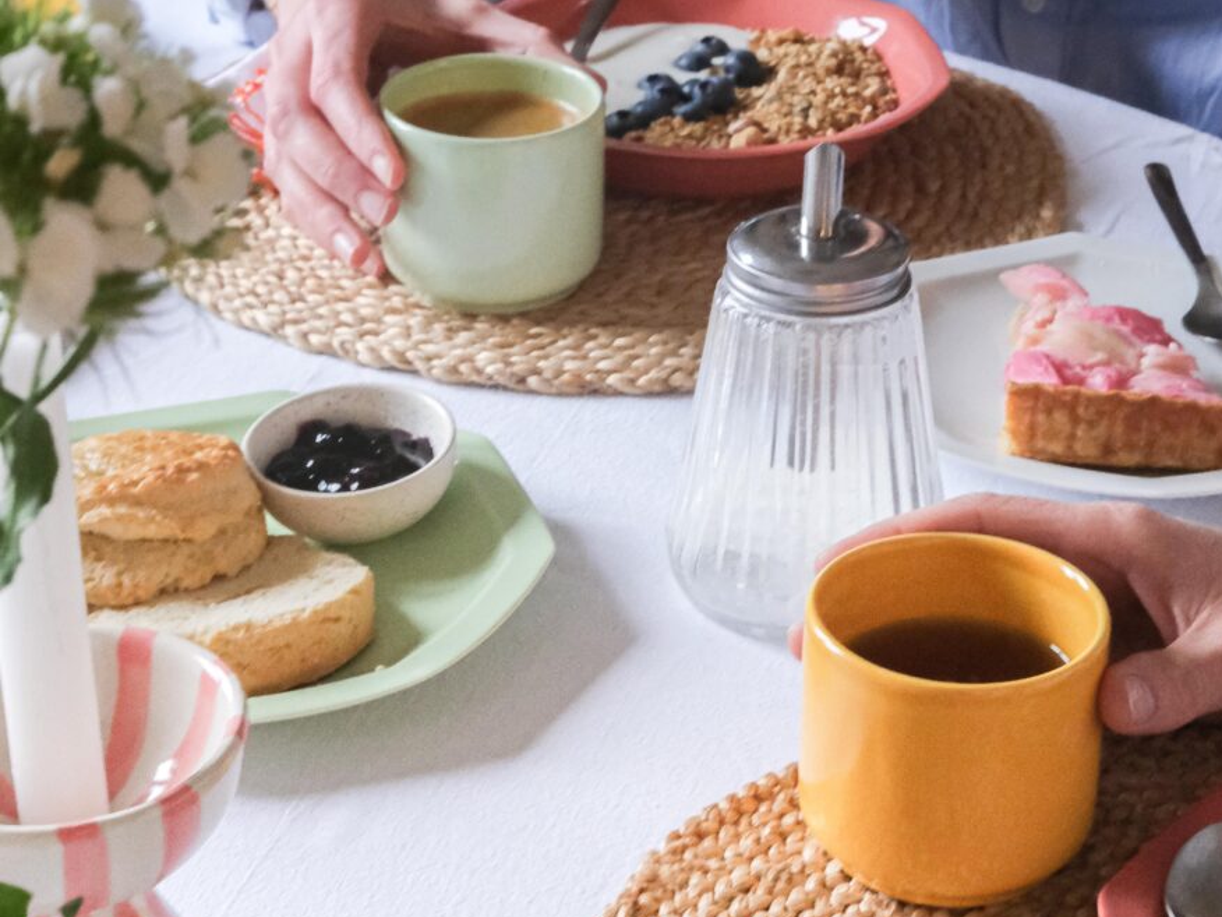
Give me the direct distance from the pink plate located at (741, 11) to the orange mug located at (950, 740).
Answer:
As the crow flies, the pink plate located at (741, 11) to the orange mug located at (950, 740) is 0.616 meters.
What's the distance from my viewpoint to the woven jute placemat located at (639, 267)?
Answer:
The woven jute placemat located at (639, 267) has a depth from the camera of 1.137 meters.
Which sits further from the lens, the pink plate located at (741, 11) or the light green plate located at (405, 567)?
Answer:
Between the pink plate located at (741, 11) and the light green plate located at (405, 567), the one that lies farther from the camera is the pink plate.
